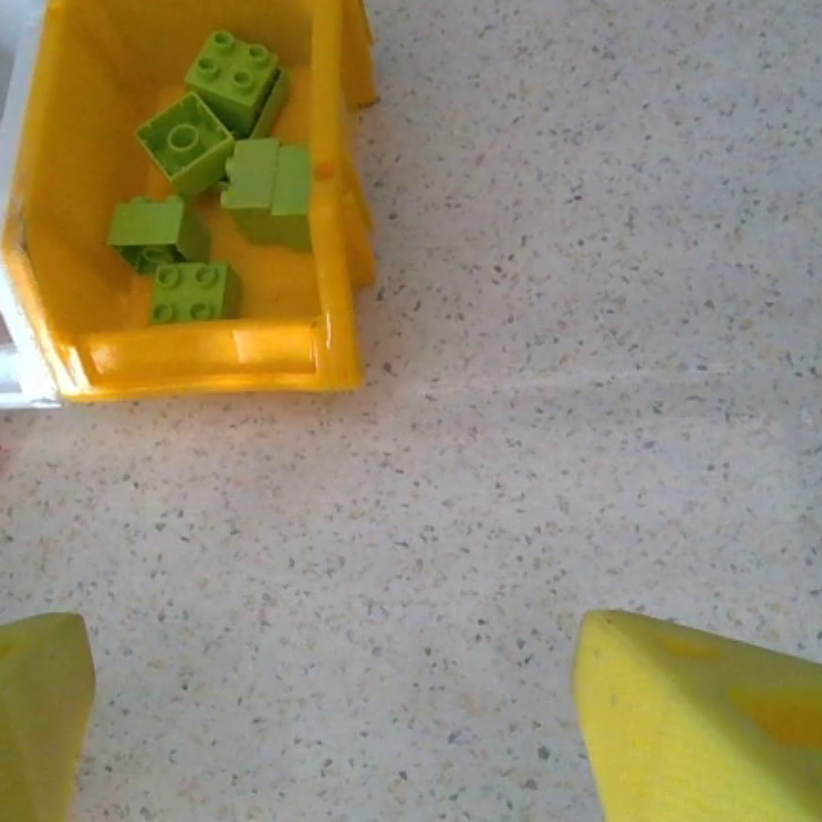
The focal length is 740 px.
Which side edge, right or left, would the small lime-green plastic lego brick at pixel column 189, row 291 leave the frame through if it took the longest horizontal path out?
right
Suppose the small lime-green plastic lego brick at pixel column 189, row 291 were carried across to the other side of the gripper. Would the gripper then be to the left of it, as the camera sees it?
yes
